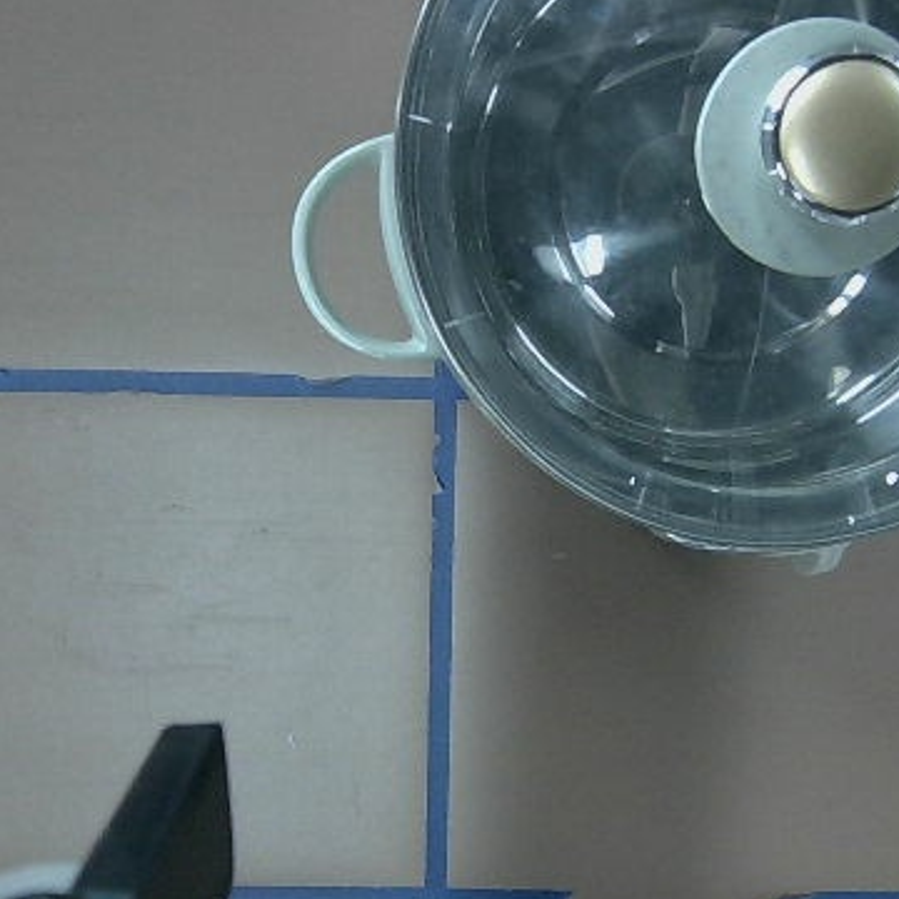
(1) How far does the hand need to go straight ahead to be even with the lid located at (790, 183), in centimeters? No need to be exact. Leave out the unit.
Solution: 16
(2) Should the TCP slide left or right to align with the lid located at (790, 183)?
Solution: right
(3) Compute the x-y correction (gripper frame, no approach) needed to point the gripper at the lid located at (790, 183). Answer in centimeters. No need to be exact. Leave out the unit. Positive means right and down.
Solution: (6, -8)
